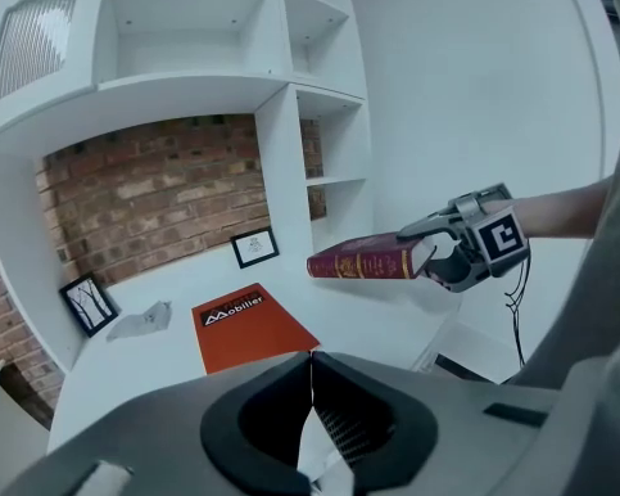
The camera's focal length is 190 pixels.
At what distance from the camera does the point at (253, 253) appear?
662 millimetres

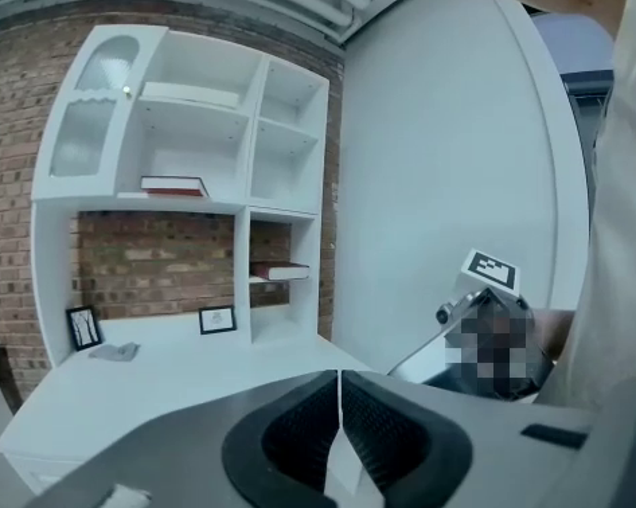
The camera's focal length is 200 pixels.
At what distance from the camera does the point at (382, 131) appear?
956 millimetres

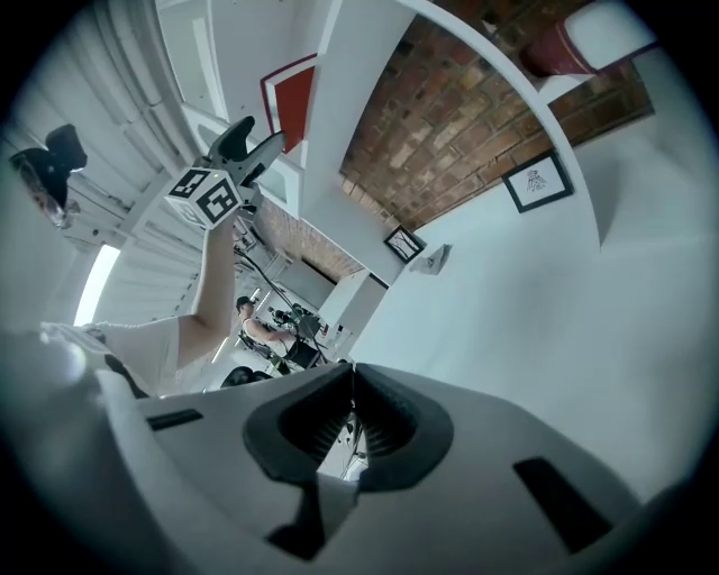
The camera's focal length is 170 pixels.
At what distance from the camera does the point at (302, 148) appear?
342 millimetres

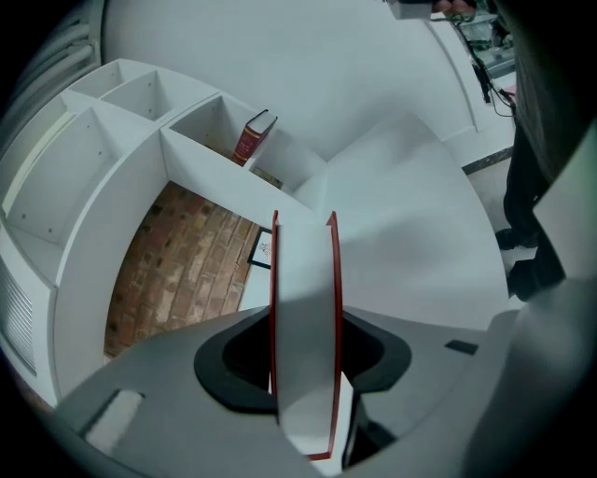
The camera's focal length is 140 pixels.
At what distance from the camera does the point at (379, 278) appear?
206 millimetres

